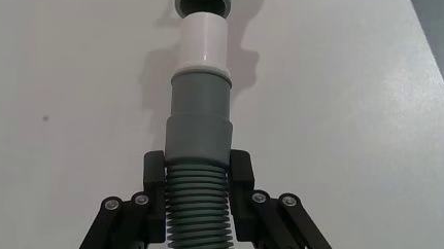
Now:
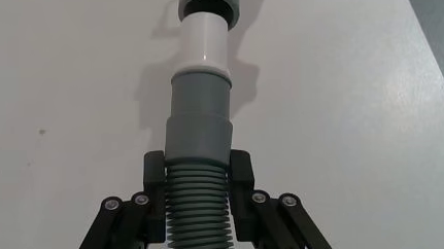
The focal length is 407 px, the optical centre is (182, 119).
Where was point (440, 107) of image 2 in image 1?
[436, 104]
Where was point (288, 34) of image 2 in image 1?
[290, 30]
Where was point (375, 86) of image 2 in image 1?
[374, 83]
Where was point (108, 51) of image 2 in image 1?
[113, 42]
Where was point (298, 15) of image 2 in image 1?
[300, 12]
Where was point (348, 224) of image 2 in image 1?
[342, 216]
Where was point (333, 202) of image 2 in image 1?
[328, 194]
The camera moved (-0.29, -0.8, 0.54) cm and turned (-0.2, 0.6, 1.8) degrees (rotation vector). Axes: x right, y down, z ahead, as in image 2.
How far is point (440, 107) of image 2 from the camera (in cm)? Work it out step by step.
Same point in image 1: (436, 104)
Lens distortion: small
Corrected for the turn = (436, 104) rotated by (0.2, -0.6, -1.8) degrees = (430, 95)
Parallax in y = 95 - 107 = -12 px
Pixels from centre = 95 - 119 = -24 px
Depth = (focal length * move down - pixels from centre * move ahead) / parallax = (407 * (-0.8) - (-24) * 0.54) / (-12) = (-325.6 - (-12.96)) / (-12) = -312.64 / (-12) = 26.1 cm
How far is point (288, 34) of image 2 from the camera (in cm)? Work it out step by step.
Same point in image 1: (290, 30)
Lens distortion: small
Corrected for the turn = (290, 30) rotated by (0.2, -0.6, -1.8) degrees = (283, 25)
Parallax in y = 25 - 34 = -9 px, too small to triangulate
Estimated depth: about 30.3 cm
